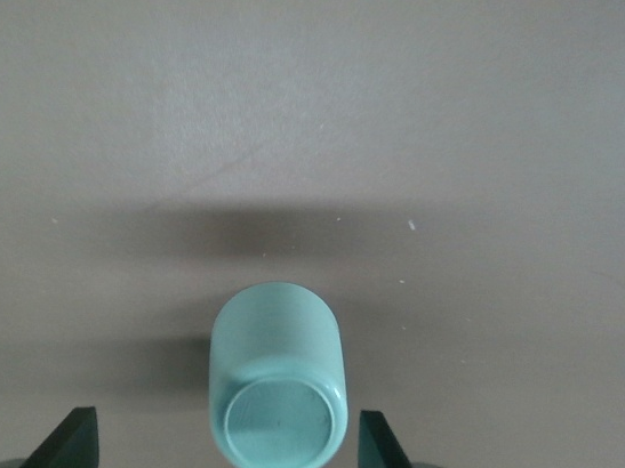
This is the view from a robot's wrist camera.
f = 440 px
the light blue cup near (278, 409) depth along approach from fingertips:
1 cm
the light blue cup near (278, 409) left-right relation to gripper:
right
